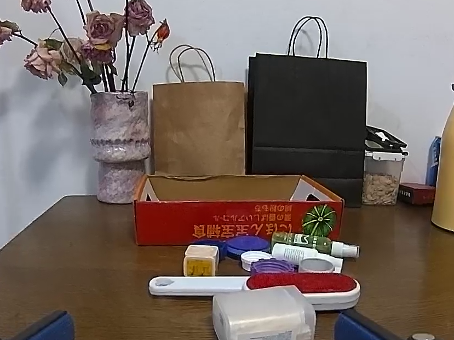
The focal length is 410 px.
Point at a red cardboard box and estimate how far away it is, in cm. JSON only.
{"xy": [175, 209], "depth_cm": 61.4}
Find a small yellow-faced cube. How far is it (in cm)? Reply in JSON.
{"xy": [200, 261], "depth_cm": 50.4}
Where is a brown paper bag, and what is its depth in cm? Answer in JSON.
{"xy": [196, 118], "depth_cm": 88.7}
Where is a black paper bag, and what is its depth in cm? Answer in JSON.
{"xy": [306, 105], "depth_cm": 83.8}
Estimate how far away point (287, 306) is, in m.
0.365
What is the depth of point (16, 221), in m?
1.008
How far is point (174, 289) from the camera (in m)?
0.452
